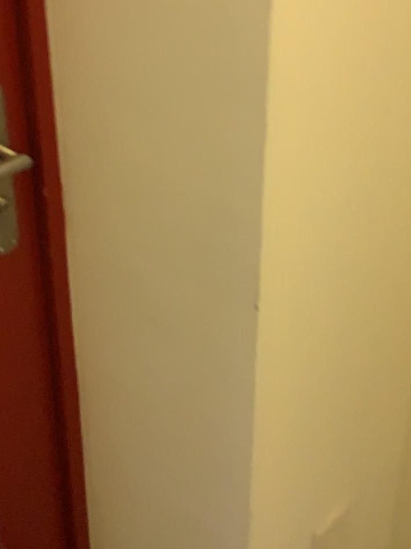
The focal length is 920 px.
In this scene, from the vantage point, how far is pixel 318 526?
142 centimetres

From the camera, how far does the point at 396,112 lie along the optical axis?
3.49 feet

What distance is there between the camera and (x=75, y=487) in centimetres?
146

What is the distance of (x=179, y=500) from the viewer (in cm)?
128

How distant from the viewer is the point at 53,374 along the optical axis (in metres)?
1.32

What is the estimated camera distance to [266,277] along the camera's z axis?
0.99 meters

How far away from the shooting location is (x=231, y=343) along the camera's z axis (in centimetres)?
103

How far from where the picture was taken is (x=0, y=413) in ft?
4.24

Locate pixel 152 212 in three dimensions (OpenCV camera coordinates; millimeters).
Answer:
(-58, -69, 1025)

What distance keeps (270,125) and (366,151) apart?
0.21 metres

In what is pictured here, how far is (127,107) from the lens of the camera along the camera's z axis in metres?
0.98

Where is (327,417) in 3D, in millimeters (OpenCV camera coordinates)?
(163, 189, 1271)

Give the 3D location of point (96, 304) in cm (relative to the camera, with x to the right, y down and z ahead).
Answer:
(-14, 4, 120)
